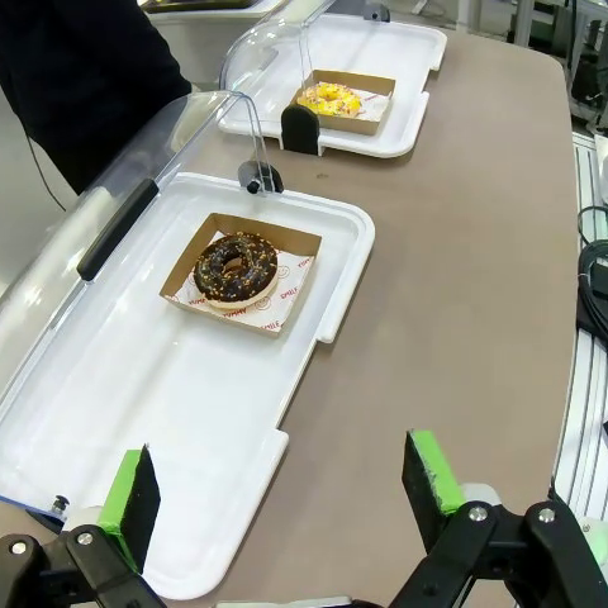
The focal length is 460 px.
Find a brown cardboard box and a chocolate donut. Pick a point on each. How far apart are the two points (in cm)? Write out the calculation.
Brown cardboard box: at (291, 241), depth ≈ 51.8 cm
Chocolate donut: at (236, 269), depth ≈ 49.6 cm
Difference across the image ≈ 7.1 cm
Depth difference = 51.8 - 49.6 = 2.2 cm
Total distance = √(difference across the image² + depth difference²) = √(7.1² + 2.2²) = 7.4 cm
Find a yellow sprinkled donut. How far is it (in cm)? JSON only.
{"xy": [328, 100], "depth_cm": 64.9}
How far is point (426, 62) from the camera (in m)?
0.717
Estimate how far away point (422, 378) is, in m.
0.434
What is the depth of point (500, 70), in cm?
71.5
